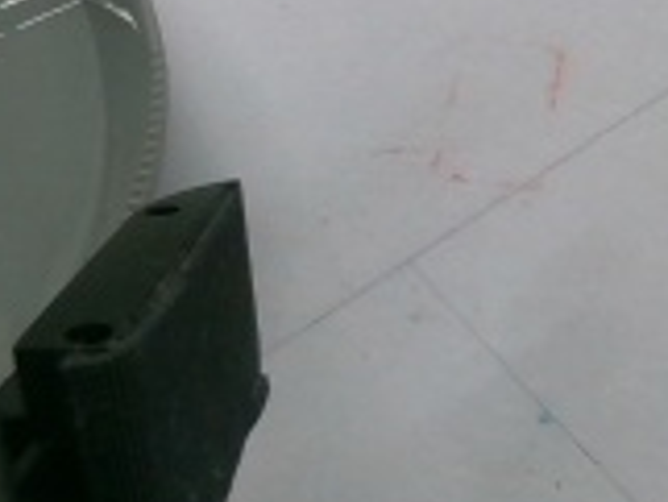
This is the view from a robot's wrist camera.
1. What's the camera depth reading for pixel (582, 80)? (Unit: mm) Answer in JSON.
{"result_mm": 205}
2. What is the distance between the camera and pixel (483, 408)? (Unit: mm) Answer in JSON.
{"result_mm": 163}
3. So how far away from us is pixel (2, 188) in this picture? (Unit: mm) Answer in JSON.
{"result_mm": 198}
